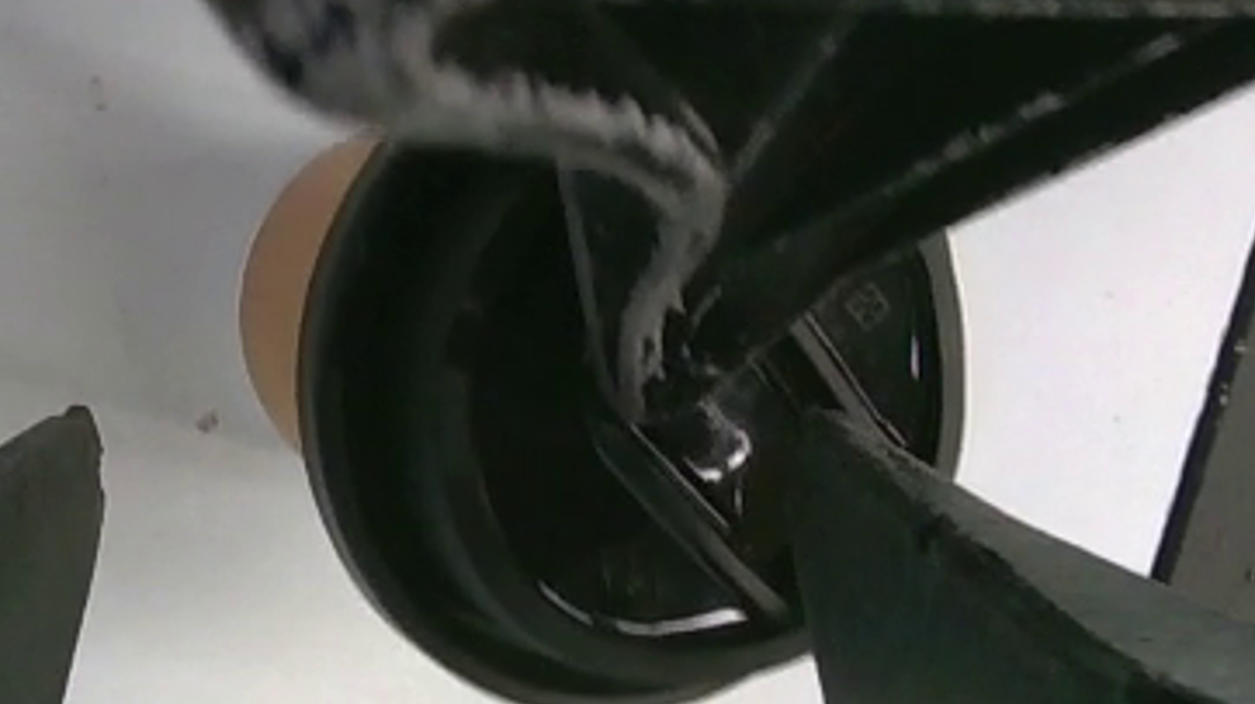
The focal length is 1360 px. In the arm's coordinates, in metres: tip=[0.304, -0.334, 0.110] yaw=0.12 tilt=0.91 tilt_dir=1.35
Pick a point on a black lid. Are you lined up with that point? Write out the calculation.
Black lid: pixel (514, 494)
Spot straight below the gripper: (438, 453)
Gap right in the image ≈ 0.007 m
Gap up in the image ≈ -0.004 m
Image right, in the arm's axes = (cos(yaw), sin(yaw)) = (cos(0.12), sin(0.12)) = (0.993, 0.120)
Image up, in the arm's axes = (-sin(yaw), cos(yaw)) = (-0.120, 0.993)
Move = gap right × image right + gap up × image up = 0.007 × (0.993, 0.120) + (-0.004) × (-0.120, 0.993) = (0.007, -0.003) m
New position = tip + move = (0.304, -0.334) + (0.007, -0.003) = (0.311, -0.337) m
Length of the move = √(0.007² + (-0.003)²) = 0.008 m
Lined up (within 0.02 m)? 0.008 < 0.02, so yes
